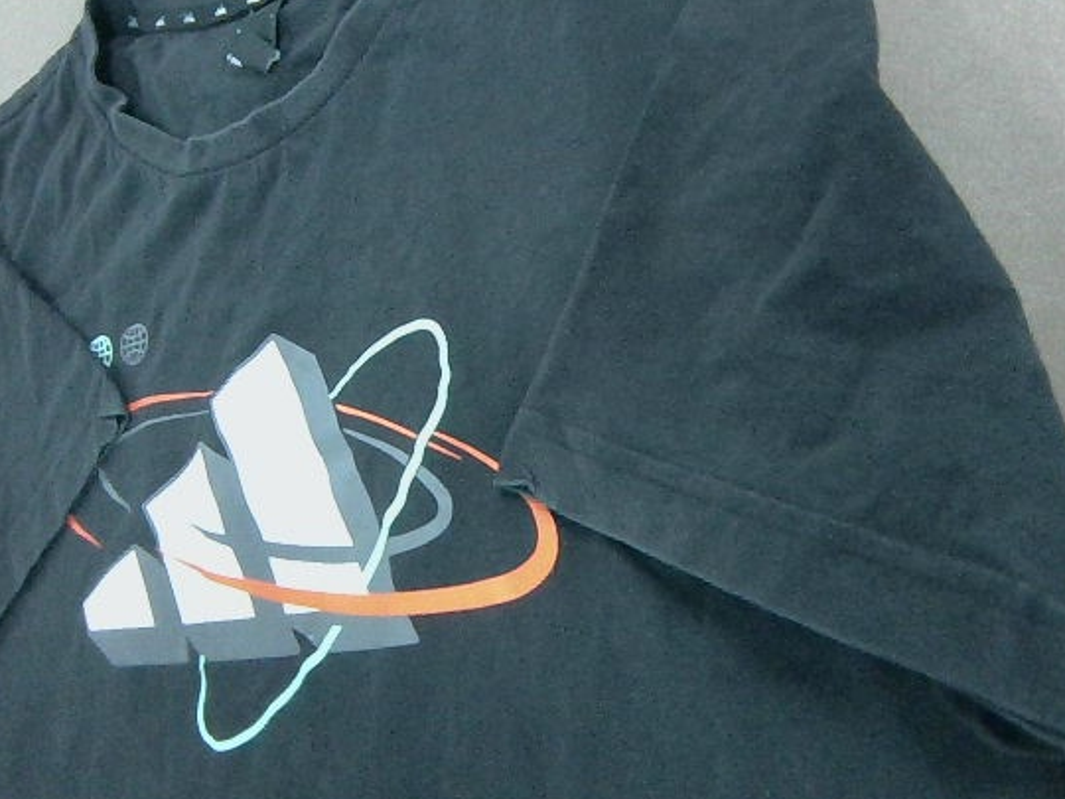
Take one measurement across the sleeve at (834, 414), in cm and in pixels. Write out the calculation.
Actual size ≈ 12.5 cm
Endpoints: (585, 524), (1027, 330)
Size in pixels = sqrt((1027 - 585)^2 + (524 - 330)^2) = 483 px
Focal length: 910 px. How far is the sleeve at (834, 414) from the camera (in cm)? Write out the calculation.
Depth = focal length * actual size / size in pixels = 910 * 12.5 / 483 = 23.6 cm
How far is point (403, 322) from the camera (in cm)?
31.5
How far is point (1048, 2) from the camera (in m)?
0.239
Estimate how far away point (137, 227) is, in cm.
39.1
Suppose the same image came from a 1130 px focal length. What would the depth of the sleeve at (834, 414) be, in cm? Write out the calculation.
Depth = focal length * actual size / size in pixels = 1130 * 12.5 / 483 = 29.2 cm
